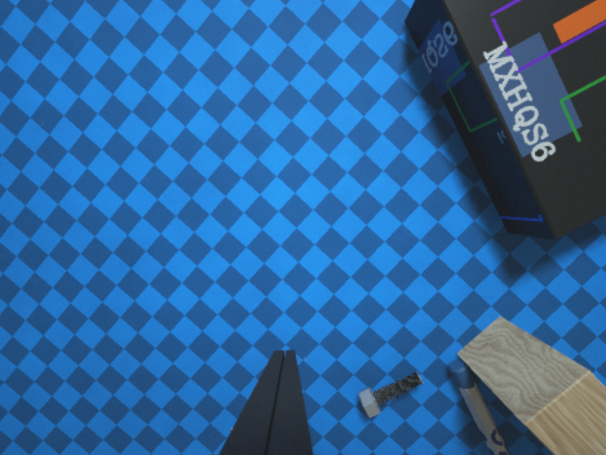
depth to the box at (539, 91)	10 cm
distance camera to the pencil at (482, 416)	14 cm
depth reading for the block at (556, 400)	10 cm
the surface at (195, 334) z-depth	15 cm
camera-to-bolt at (386, 393) distance	14 cm
the surface at (61, 1) camera range	14 cm
the surface at (206, 341) distance from viewpoint	15 cm
